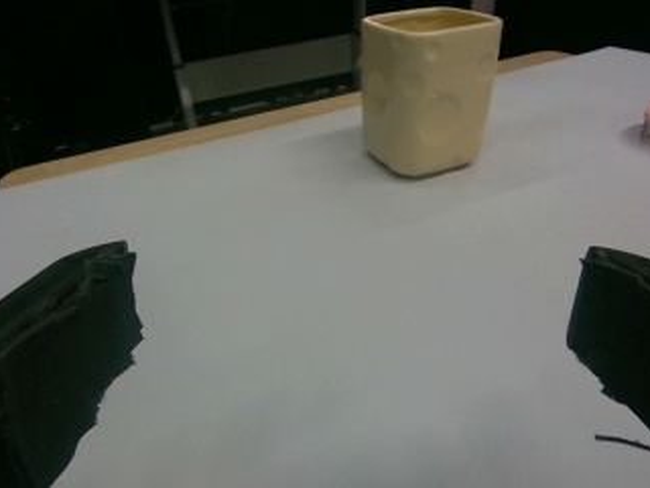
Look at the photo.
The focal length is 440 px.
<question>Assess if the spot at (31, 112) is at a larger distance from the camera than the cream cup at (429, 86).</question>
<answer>yes</answer>
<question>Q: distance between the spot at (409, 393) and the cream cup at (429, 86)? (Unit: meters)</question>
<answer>Approximately 0.21 meters.</answer>
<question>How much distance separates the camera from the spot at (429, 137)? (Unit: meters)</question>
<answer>I'd say 0.34 meters.</answer>
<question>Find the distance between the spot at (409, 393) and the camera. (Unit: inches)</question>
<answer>I'd estimate 8 inches.</answer>
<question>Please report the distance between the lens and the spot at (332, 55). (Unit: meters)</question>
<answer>It's about 1.86 meters away.</answer>
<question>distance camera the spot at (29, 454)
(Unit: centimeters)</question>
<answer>Its depth is about 6 centimeters.</answer>
